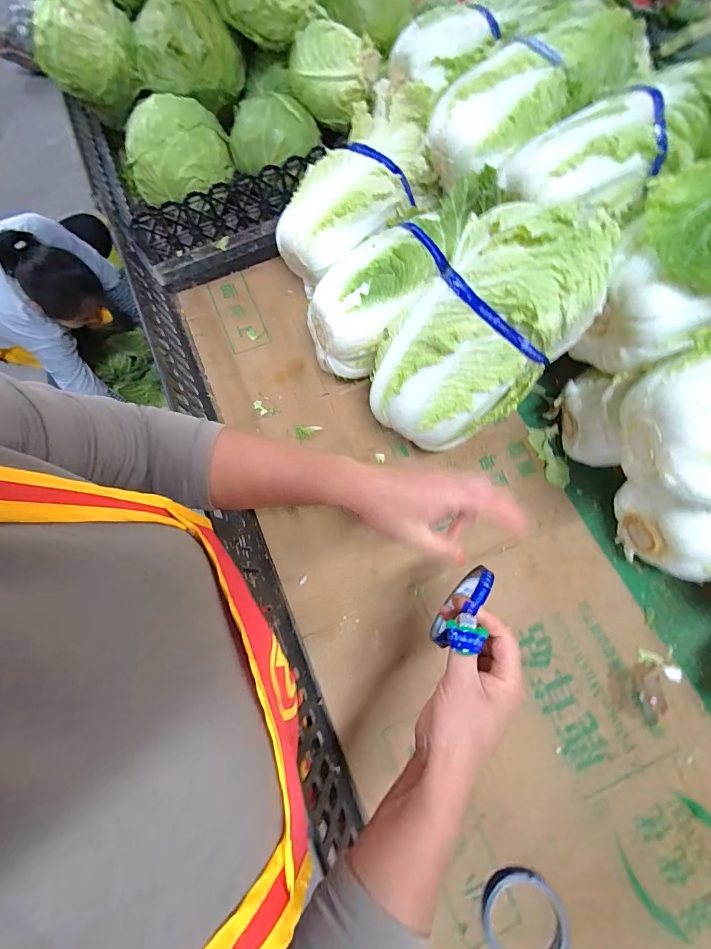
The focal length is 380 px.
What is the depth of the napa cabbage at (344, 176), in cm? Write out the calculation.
Edge pixels: (428, 94), (295, 275)
Physical span ≈ 34.4 cm
Apparent span = √((428 - 295)² + (275 - 94)²) = 225 px
Depth = focal length · physical span / apparent span = 380 · 34.4 / 225 = 58.1 cm
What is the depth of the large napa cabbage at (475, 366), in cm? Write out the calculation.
Edge pixels: (581, 203), (406, 439)
Physical span ≈ 36.1 cm
Apparent span = √((581 - 406)² + (439 - 203)²) = 294 px
Depth = focal length · physical span / apparent span = 380 · 36.1 / 294 = 46.7 cm
